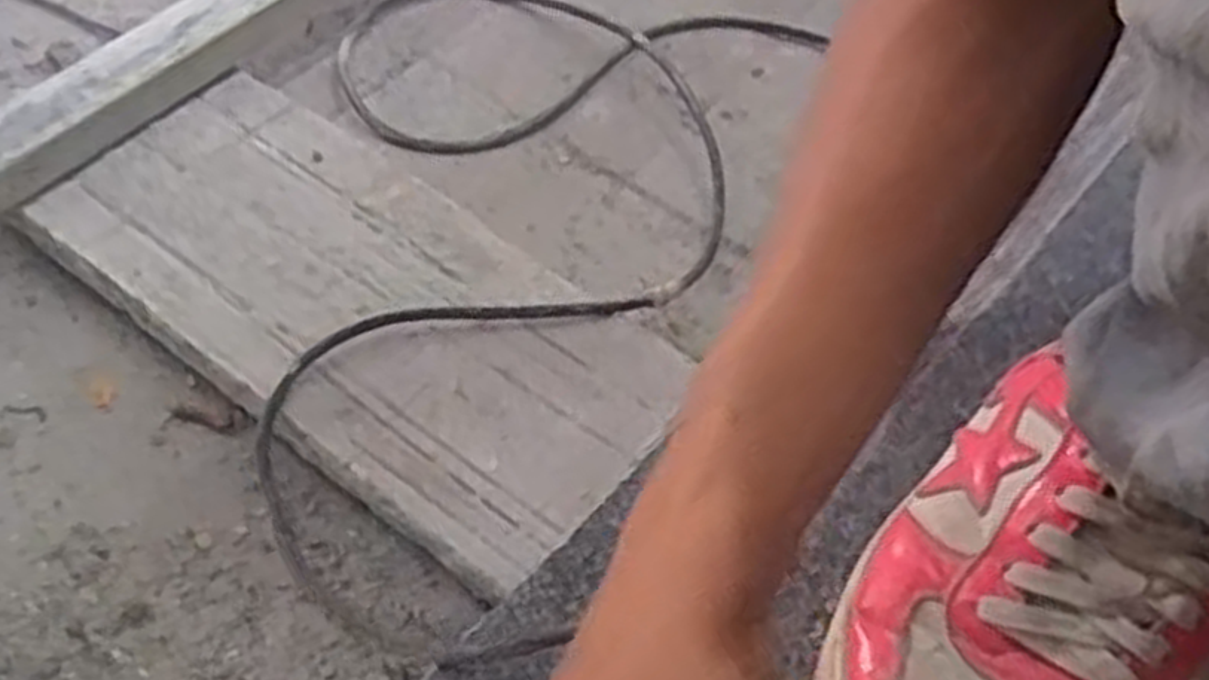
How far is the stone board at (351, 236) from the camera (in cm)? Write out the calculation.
Opposite edges: (141, 130), (605, 498)
Physical size ≈ 29.2 cm
Size in pixels = √((605 - 141)² + (498 - 130)²) = 592 px
Focal length ≈ 1150 px
Distance from the camera = focal length · physical size / size in pixels = 1150 · 29.2 / 592 = 56.7 cm
